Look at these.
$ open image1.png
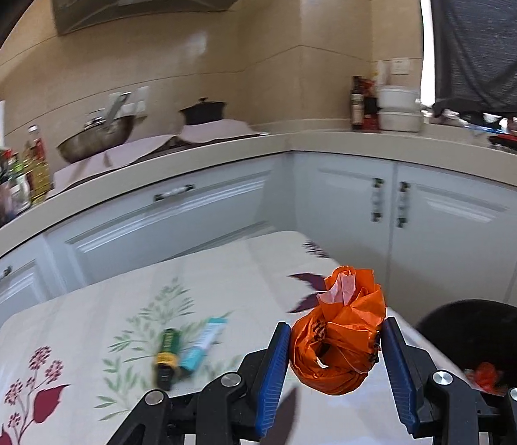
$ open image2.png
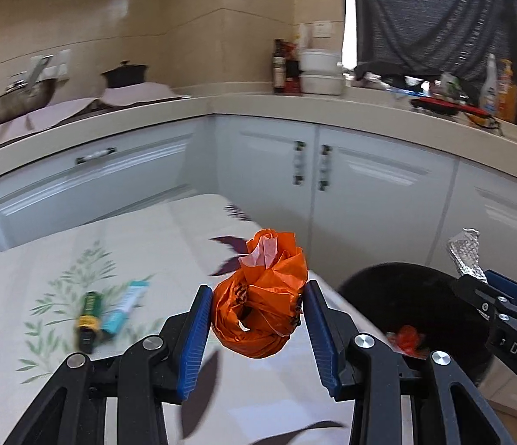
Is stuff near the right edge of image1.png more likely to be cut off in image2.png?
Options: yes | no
no
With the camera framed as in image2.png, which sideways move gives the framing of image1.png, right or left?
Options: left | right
left
